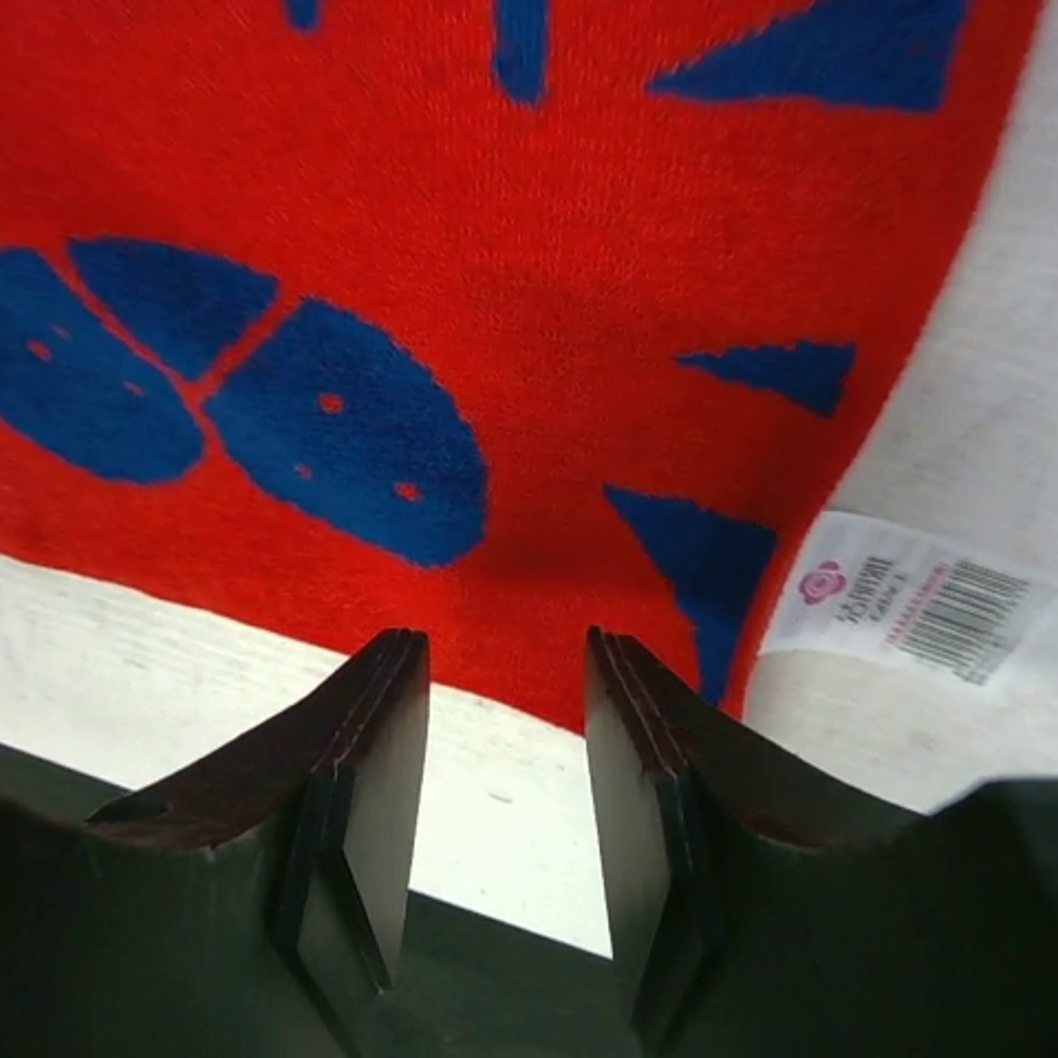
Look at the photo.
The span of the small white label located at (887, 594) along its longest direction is 0.04 meters.
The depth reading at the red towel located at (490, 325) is 0.15 meters.
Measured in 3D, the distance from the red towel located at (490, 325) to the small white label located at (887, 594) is 0.09 meters.
